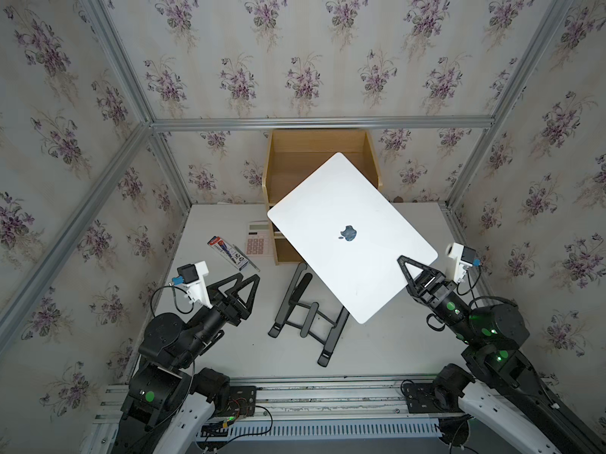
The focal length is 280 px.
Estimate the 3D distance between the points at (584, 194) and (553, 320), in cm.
35.7
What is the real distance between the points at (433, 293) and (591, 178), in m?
0.562
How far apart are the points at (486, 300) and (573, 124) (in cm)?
58.2
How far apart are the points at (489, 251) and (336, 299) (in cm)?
79.6
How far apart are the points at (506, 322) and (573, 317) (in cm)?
47.0
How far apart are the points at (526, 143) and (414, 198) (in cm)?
47.5
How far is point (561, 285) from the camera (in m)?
0.762
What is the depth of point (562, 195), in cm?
76.9
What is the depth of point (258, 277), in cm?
57.8
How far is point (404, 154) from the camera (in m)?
1.102
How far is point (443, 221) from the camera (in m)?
1.170
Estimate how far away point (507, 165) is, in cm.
96.0
